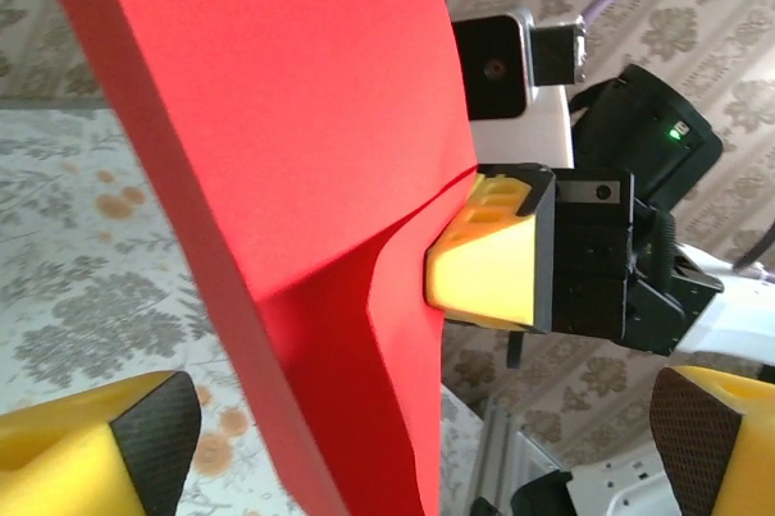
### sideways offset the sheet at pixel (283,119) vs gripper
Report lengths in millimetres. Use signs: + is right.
-28

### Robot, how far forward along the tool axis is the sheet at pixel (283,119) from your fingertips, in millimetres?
28

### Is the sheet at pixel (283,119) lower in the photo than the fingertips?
no

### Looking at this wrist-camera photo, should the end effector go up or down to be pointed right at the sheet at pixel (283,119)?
up

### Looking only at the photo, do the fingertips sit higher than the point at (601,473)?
yes

